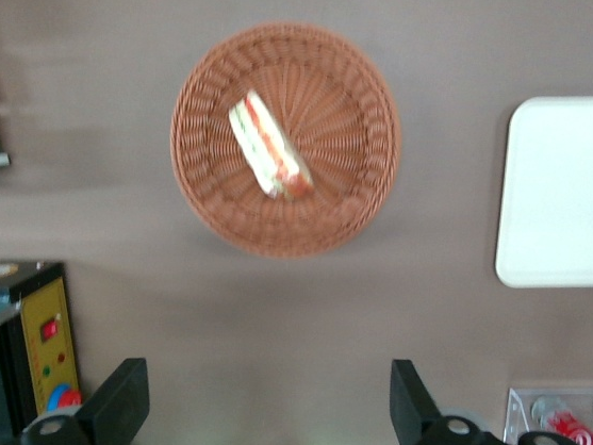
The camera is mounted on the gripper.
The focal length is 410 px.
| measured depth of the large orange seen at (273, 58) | large orange not visible |
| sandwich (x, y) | (267, 144) |
